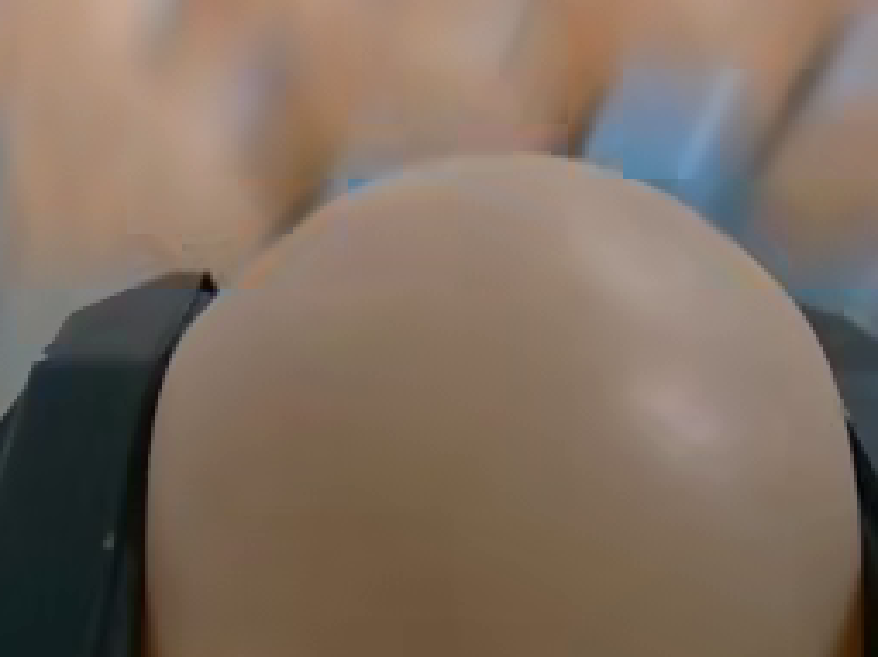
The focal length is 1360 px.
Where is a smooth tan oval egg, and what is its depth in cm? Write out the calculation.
Pixel: (504, 517)
Opposite edges: (149, 598), (855, 598)
Span in pixels = 855 - 149 = 706 px
True span: about 3.4 cm
Distance from the camera = focal length * true span / span in pixels = 1360 * 3.4 / 706 = 6.5 cm
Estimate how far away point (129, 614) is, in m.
0.065
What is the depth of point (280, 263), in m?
0.072
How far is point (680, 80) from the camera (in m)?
0.200
